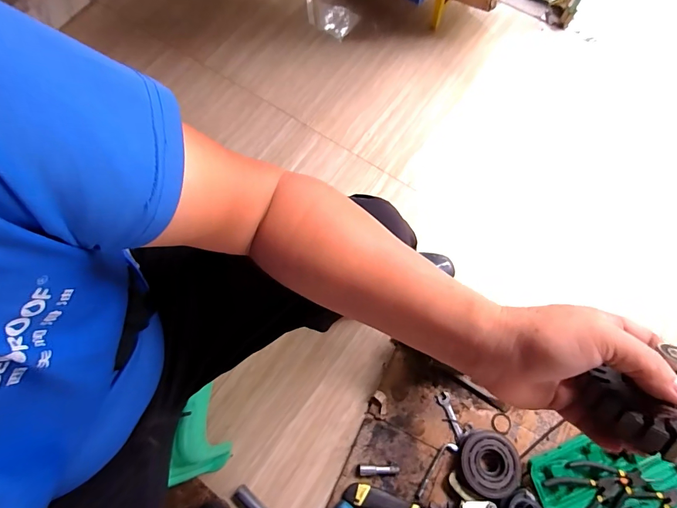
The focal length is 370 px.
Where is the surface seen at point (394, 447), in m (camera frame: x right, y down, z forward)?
(0.115, 0.398, 0.763)

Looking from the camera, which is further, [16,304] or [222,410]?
[222,410]

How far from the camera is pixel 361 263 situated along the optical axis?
28.2 cm

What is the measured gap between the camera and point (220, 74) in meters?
1.079

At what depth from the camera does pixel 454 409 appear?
0.777 m

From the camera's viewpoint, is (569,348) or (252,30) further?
(252,30)

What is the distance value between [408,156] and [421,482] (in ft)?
2.441

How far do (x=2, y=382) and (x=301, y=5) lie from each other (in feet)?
4.228

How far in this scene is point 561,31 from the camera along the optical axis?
109.0cm

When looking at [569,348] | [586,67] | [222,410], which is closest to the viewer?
[569,348]

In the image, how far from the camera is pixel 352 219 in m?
0.311

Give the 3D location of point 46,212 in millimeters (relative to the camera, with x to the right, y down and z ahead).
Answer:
(-140, -20, 177)

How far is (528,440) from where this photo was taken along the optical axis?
2.472 feet

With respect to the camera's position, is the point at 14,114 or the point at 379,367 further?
the point at 379,367

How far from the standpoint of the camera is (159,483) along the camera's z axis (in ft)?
1.559

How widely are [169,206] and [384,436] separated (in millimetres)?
708

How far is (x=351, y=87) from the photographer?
3.481ft

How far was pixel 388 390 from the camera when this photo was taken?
789 mm

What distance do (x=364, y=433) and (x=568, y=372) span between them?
63.2 cm

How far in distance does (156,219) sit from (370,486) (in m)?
0.728

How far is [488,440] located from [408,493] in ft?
0.630

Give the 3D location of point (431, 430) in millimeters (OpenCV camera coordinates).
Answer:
(192, 365, 765)

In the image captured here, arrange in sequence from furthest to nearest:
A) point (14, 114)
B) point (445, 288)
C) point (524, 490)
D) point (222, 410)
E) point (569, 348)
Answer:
point (222, 410) → point (524, 490) → point (445, 288) → point (569, 348) → point (14, 114)
